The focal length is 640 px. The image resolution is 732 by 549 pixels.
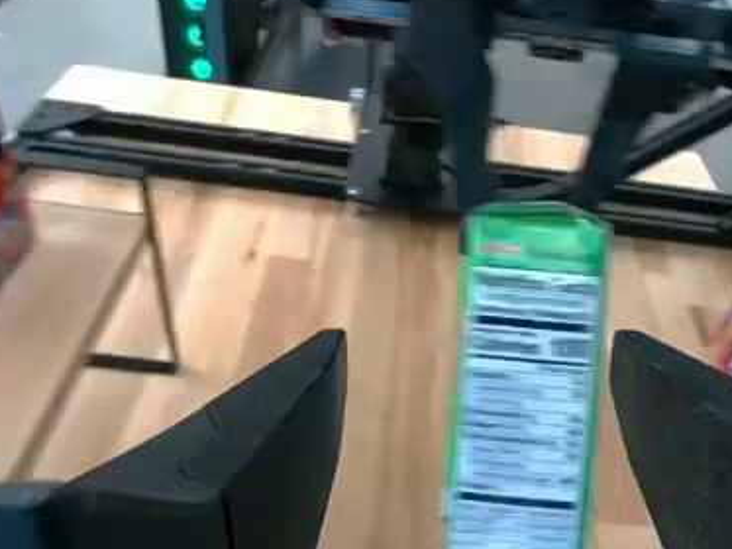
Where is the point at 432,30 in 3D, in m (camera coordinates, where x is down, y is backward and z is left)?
(-0.078, -0.200, -0.022)

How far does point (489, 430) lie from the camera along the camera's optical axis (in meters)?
0.17

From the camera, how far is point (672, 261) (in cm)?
61.4

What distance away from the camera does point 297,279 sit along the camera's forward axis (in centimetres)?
55.7

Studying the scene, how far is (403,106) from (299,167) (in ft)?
0.46

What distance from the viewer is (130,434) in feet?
1.46

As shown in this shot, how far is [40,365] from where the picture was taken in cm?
30.2

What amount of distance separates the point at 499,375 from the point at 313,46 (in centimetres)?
247.9

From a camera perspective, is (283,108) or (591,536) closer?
(591,536)

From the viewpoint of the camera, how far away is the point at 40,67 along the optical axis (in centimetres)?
240.9

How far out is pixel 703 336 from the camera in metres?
0.54

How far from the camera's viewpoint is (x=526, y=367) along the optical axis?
0.17 m

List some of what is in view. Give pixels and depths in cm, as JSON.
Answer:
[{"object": "green cereal box", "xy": [528, 381], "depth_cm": 17.5}]

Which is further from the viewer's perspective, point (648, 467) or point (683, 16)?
point (683, 16)

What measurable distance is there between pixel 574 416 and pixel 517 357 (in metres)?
0.02

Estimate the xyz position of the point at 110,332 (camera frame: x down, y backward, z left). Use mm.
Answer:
(43, -502, 191)

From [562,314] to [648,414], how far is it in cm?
8.7
